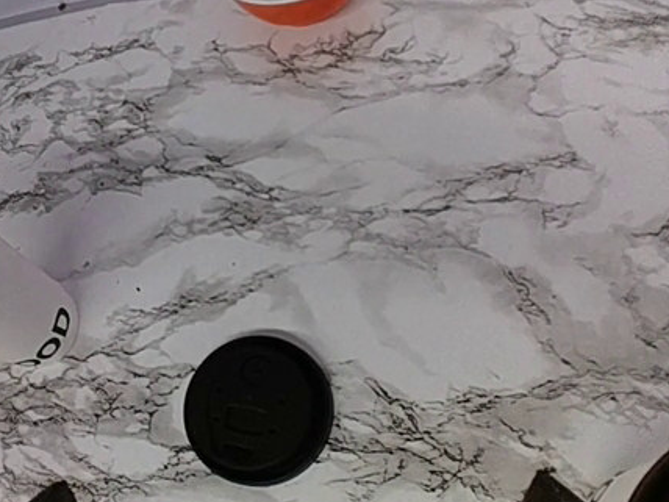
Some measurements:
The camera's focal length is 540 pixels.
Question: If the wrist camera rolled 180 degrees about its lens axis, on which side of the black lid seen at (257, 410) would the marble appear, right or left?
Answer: left

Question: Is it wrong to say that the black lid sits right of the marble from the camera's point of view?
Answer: yes

